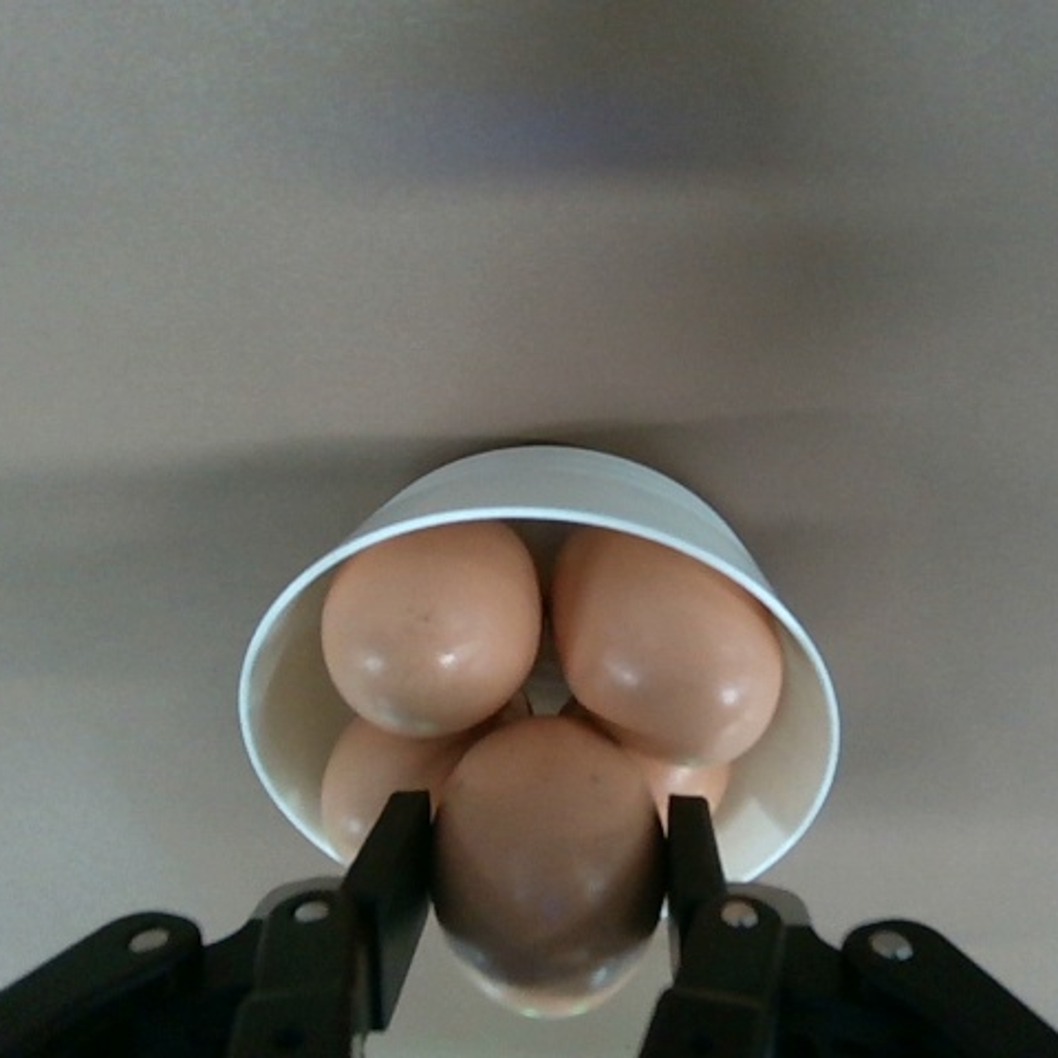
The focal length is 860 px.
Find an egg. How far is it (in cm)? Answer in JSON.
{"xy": [430, 618], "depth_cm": 15.3}
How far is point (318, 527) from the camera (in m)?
0.200
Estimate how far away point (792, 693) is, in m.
0.178
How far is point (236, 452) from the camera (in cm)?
18.9
